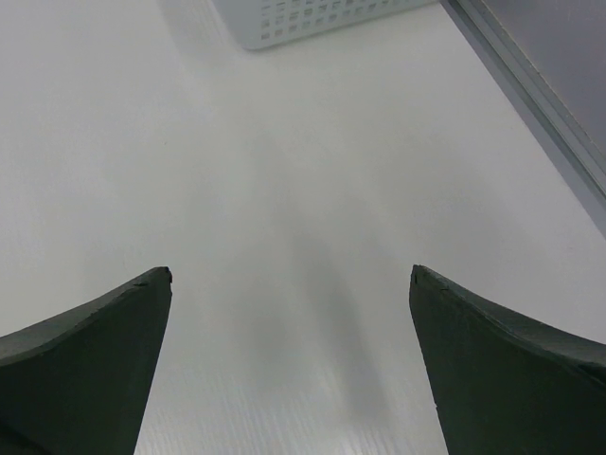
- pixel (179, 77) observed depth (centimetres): 30.6
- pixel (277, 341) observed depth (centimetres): 23.9
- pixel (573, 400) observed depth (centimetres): 6.3
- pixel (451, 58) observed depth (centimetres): 31.7
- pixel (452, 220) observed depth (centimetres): 26.9
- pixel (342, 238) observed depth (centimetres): 26.2
